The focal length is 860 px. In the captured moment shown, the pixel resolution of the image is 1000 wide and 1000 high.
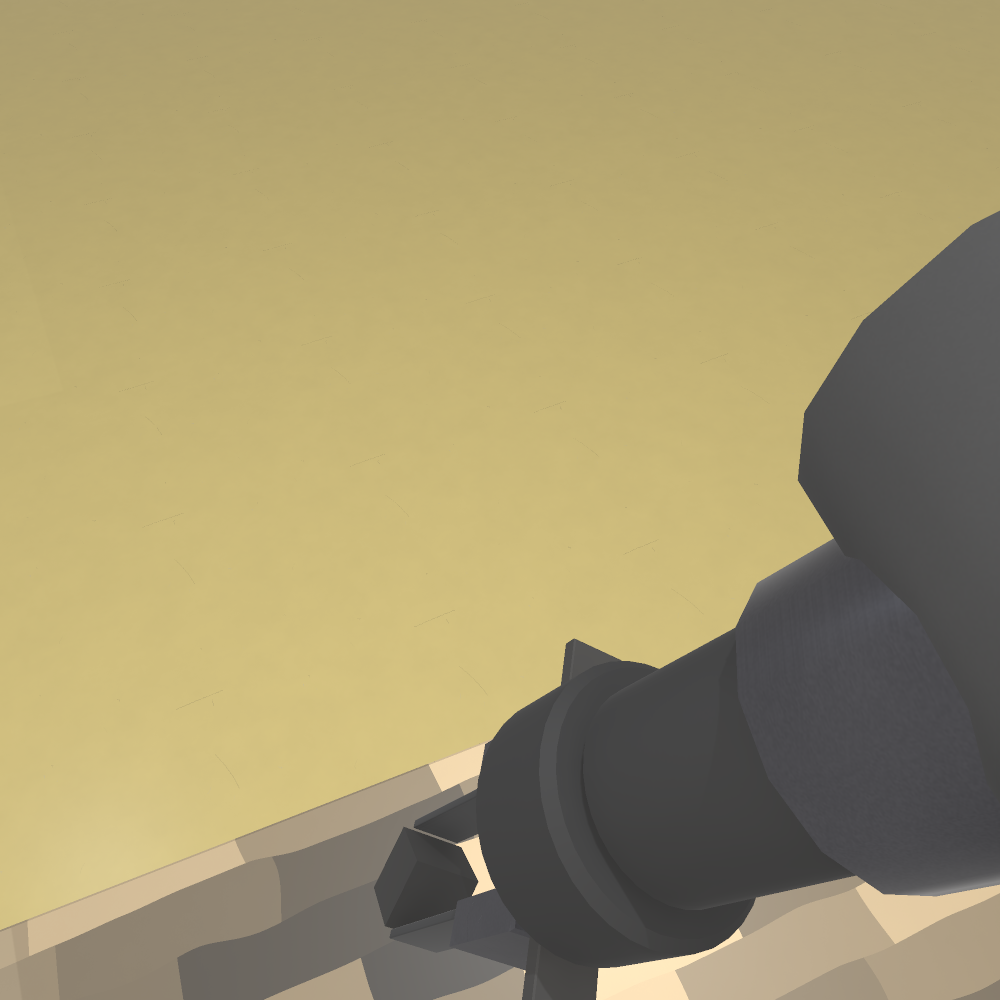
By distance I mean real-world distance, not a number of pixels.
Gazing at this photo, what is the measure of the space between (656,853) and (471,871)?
15.3 cm

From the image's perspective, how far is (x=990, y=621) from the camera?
121 mm

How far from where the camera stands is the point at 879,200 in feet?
7.521

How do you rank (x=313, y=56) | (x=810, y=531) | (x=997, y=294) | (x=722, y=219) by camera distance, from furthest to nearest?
(x=313, y=56), (x=722, y=219), (x=810, y=531), (x=997, y=294)

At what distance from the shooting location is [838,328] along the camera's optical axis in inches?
76.75

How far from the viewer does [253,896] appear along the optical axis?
0.505m

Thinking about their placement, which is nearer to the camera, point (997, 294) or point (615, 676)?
point (997, 294)

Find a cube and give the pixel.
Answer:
[422,879]

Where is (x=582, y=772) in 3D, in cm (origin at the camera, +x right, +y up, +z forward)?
(2.1, -6.9, 21.9)

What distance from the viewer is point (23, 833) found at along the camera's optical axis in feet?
4.034

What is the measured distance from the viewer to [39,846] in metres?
1.218

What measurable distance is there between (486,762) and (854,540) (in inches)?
5.14

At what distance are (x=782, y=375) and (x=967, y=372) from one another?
182.0cm

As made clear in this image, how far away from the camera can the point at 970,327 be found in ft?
0.422

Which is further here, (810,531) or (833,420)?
(810,531)

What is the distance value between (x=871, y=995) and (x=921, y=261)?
79.97 inches

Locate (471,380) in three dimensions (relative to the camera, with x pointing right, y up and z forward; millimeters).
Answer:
(-61, 256, 1842)

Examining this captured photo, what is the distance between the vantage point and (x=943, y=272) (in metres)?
0.134
